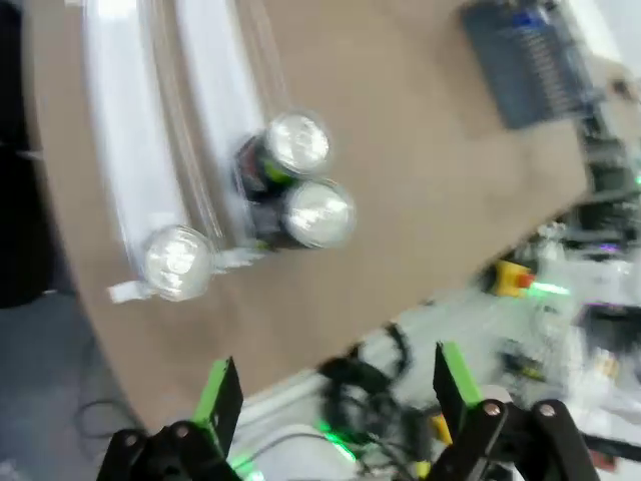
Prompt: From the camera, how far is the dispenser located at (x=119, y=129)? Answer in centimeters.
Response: 32.7 centimeters

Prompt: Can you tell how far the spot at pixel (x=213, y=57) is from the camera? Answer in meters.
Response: 0.375 meters

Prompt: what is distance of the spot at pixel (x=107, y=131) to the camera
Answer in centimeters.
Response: 32.0 centimeters

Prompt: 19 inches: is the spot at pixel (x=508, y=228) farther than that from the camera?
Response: yes

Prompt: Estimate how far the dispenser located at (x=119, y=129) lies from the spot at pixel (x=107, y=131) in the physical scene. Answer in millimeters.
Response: 14 millimeters

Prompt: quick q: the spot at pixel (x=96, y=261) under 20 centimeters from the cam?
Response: no

